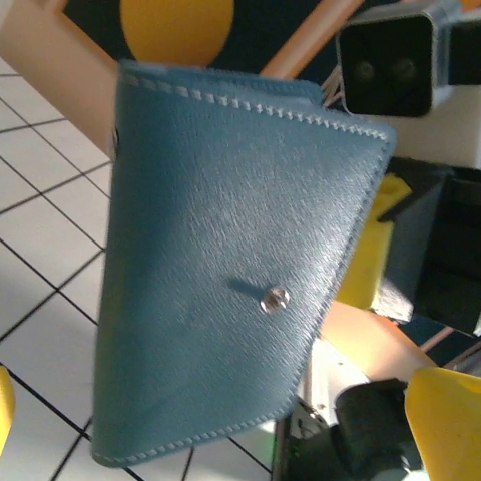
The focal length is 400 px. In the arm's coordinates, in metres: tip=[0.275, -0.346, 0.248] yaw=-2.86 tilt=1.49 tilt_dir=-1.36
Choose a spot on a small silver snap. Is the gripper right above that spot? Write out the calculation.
Small silver snap: pixel (275, 298)
Spot straight below the gripper: (152, 430)
Offset right in the picture ≈ 0.007 m
Offset up in the picture ≈ 0.022 m
Picture right, in the arm's axes = (cos(yaw), sin(yaw)) = (cos(-2.86), sin(-2.86)) = (-0.961, -0.278)
Picture up, in the arm's axes = (-sin(yaw), cos(yaw)) = (0.278, -0.961)
Move = offset right × picture right + offset up × picture up = 0.007 × (-0.961, -0.278) + 0.022 × (0.278, -0.961) = (-0.001, -0.023) m
Goal = tip + move = (0.275, -0.346) + (-0.001, -0.023) = (0.274, -0.369) m
Distance to move = √((-0.001)² + (-0.023)²) = 0.023 m
Lined up (within 0.02 m)? 0.023 ≥ 0.02, so no
